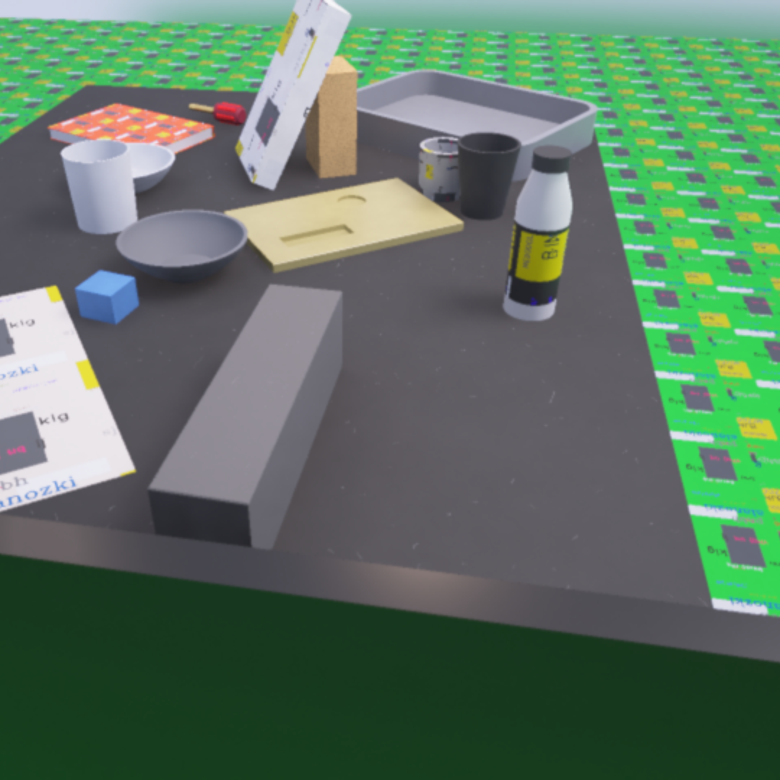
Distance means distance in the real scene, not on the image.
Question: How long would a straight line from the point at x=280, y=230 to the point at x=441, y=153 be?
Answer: 202 mm

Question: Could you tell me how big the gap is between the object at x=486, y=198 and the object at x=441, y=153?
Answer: 7 mm

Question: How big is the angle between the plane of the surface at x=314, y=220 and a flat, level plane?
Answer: 0°

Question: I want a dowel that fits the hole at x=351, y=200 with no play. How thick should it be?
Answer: 33 mm

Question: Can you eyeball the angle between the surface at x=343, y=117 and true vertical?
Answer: 0°

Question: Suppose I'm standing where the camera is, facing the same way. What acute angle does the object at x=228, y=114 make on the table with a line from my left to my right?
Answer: 28°

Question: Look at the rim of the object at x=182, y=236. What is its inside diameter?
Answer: 116 mm

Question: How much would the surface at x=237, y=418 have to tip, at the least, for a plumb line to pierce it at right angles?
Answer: 0°

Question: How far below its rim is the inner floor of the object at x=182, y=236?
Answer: 32 mm

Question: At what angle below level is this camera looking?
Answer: 35°

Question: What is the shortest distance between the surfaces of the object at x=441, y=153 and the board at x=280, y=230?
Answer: 7 mm

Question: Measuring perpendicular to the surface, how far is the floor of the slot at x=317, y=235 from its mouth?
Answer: 6 mm

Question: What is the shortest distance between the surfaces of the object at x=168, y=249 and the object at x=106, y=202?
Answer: 64 mm

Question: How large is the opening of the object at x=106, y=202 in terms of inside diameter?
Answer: 67 mm

